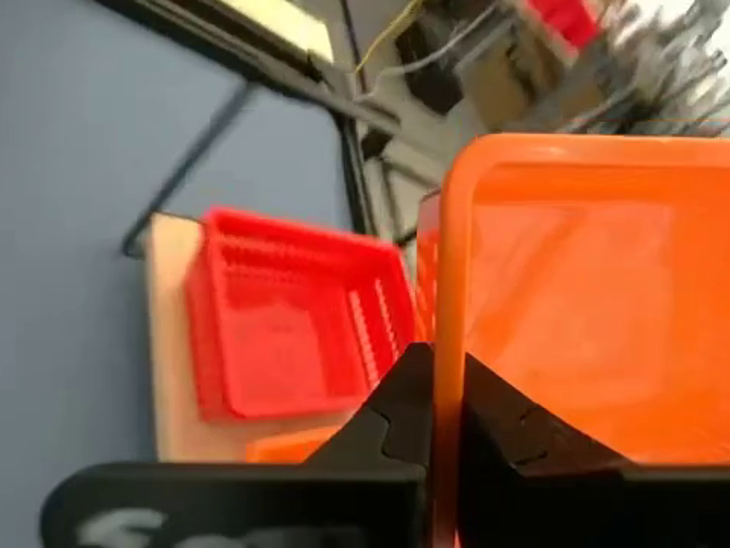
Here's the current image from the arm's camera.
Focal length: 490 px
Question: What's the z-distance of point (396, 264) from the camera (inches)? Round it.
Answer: 14 in.

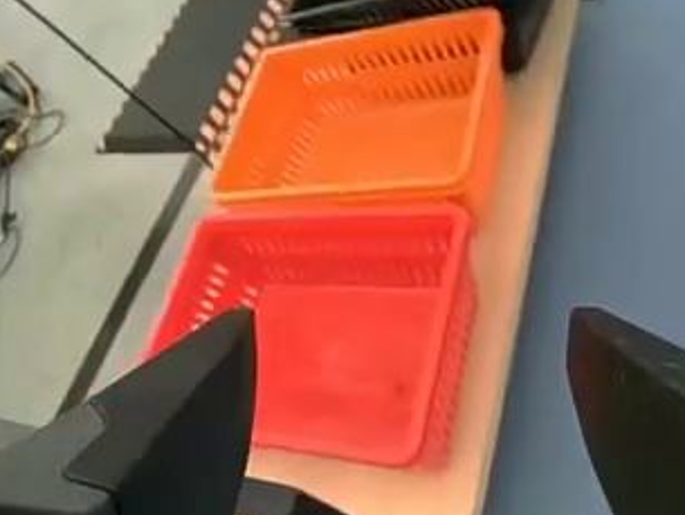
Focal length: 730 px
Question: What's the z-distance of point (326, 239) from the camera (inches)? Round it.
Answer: 14 in.

